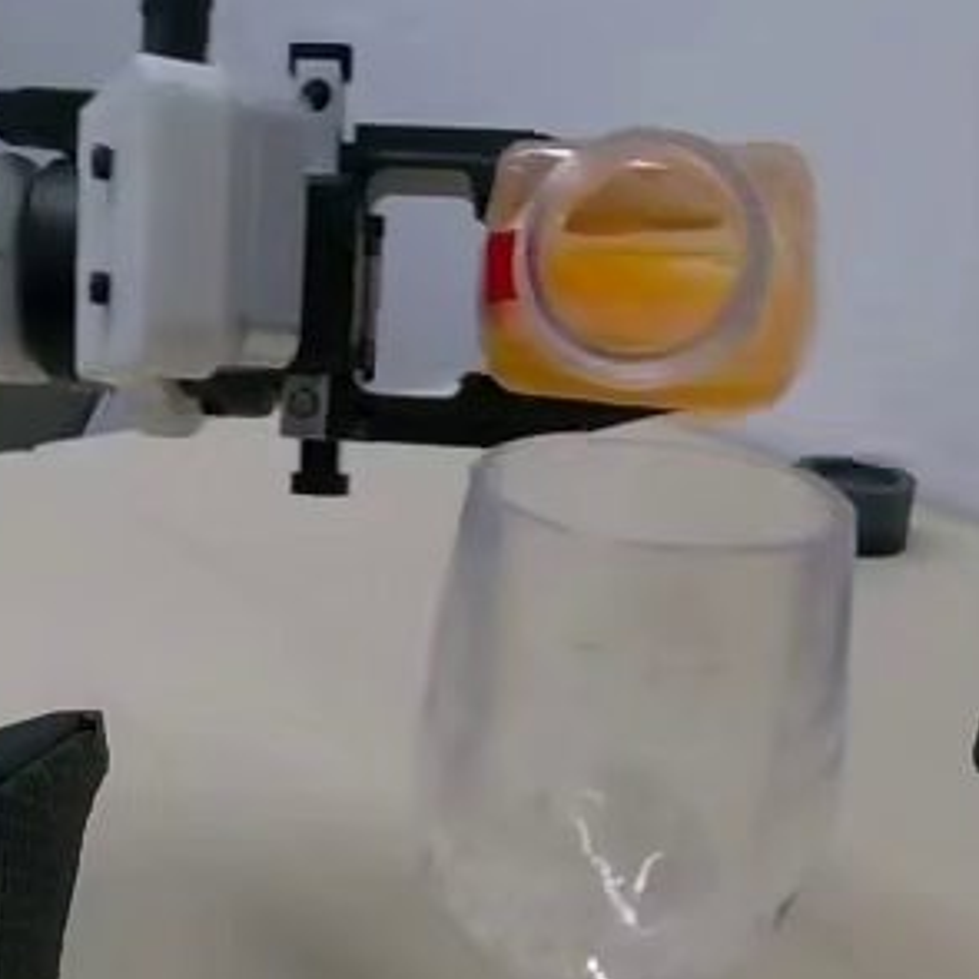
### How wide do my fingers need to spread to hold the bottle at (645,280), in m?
0.052 metres

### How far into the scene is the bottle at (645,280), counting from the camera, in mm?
205 millimetres

